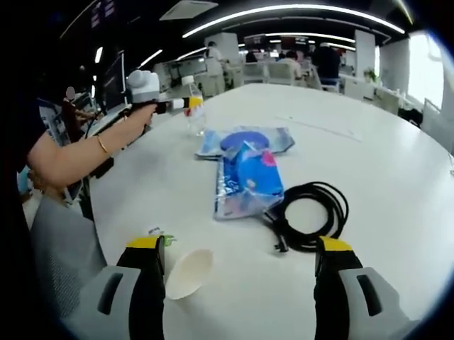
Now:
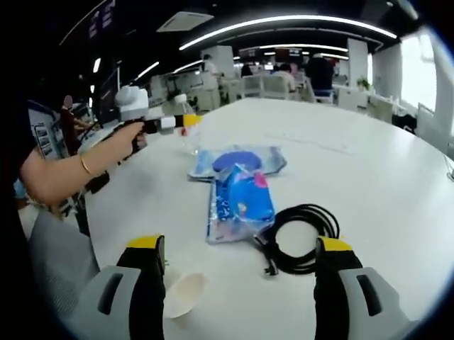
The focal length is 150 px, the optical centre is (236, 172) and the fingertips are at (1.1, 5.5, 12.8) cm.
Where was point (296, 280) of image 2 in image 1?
[306, 257]
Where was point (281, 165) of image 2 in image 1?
[289, 145]
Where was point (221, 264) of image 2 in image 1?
[229, 241]
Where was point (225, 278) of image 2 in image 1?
[233, 254]
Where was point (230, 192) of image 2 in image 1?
[239, 169]
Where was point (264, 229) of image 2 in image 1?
[273, 205]
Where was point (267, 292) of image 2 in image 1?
[275, 270]
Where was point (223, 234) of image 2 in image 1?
[231, 210]
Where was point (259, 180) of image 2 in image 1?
[267, 159]
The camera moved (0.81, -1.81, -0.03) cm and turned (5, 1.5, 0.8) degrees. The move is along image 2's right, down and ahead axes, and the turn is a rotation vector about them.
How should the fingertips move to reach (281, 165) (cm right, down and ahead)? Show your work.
Match in image 1: (289, 145)
Lens distortion: small
With the camera's turn undone = (289, 145) rotated by (-5, -1.5, -0.8) degrees = (284, 158)
Disparity in y = 158 - 165 = -7 px, too small to triangulate
Estimated depth ≈ 29.5 cm
Right of the camera ≈ 9.2 cm
Down from the camera ≈ -1.3 cm
From the fingertips = (right, down, depth) - fingertips = (9.2, -1.3, 29.5) - (1.1, 5.5, 12.8) = (8.1, -6.8, 16.7) cm
Is that point where the fingertips would close? no
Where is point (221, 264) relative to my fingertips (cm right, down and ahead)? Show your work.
Match in image 1: (229, 241)
Lens distortion: too large to triangulate
Estimated depth ≈ 17.7 cm
Right of the camera ≈ -2.0 cm
Down from the camera ≈ 12.7 cm
From the fingertips = (right, down, depth) - fingertips = (-2.0, 12.7, 17.7) - (1.1, 5.5, 12.8) = (-3.1, 7.2, 4.9) cm
Is that point where the fingertips would close? no
